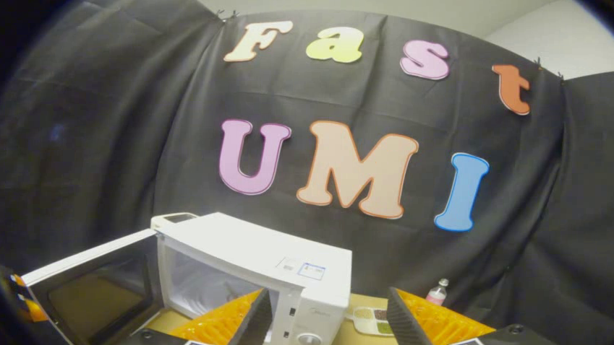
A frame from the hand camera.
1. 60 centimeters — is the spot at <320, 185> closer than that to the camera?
No
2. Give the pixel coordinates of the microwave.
<257, 263>
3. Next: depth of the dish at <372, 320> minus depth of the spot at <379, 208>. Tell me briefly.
Close to -20.2 centimeters.
